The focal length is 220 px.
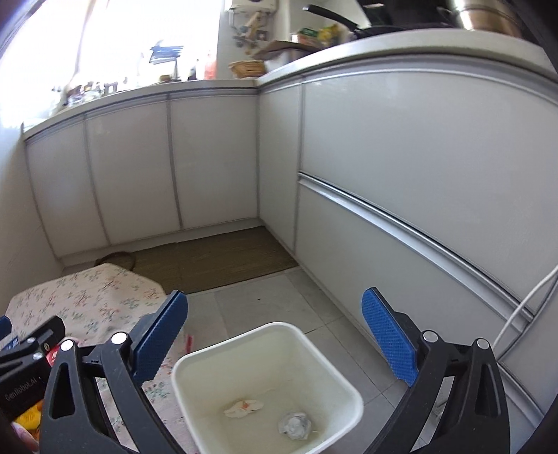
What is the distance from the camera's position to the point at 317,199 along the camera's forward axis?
61.9cm

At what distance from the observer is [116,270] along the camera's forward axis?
451 millimetres

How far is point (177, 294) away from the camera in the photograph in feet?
0.311

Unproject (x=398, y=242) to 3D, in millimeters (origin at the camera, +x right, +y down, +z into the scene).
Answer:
(235, 30, 381)

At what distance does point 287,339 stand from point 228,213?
2.642ft

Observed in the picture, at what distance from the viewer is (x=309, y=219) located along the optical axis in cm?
68.3

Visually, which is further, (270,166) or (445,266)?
(270,166)

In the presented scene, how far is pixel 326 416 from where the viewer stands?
28.4 centimetres

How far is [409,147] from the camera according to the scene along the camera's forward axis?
31.8 centimetres

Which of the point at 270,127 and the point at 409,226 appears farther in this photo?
the point at 270,127

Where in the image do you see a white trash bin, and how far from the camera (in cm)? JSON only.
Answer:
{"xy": [350, 397], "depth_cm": 22.2}

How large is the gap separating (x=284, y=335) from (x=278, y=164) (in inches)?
24.89

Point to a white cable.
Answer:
(522, 304)

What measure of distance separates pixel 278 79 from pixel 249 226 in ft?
2.430

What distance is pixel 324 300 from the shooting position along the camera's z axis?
727 millimetres

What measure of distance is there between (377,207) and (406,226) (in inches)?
3.35

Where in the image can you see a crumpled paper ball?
(294, 425)

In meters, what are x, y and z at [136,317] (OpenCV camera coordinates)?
(-0.289, 0.182, 0.346)

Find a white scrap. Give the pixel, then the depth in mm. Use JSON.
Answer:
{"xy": [242, 408], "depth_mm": 360}

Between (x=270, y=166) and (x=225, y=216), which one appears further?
(x=225, y=216)

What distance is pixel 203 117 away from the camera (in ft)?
2.631
